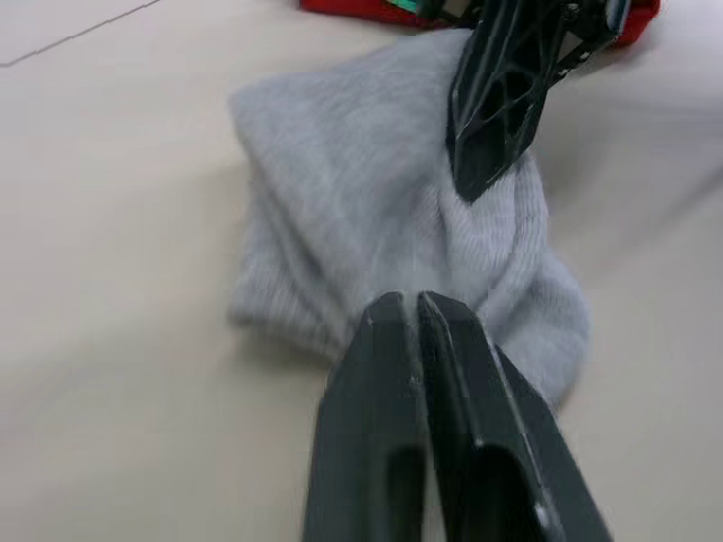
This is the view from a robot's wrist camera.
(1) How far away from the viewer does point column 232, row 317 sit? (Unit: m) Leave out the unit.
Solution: 0.105
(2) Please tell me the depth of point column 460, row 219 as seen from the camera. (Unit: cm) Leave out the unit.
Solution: 12.0
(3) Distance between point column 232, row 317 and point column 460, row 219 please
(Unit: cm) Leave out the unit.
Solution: 6.4
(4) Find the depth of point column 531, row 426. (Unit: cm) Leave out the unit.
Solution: 6.0
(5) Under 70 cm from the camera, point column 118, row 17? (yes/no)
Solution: yes
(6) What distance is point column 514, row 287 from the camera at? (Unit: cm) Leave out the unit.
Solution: 10.9
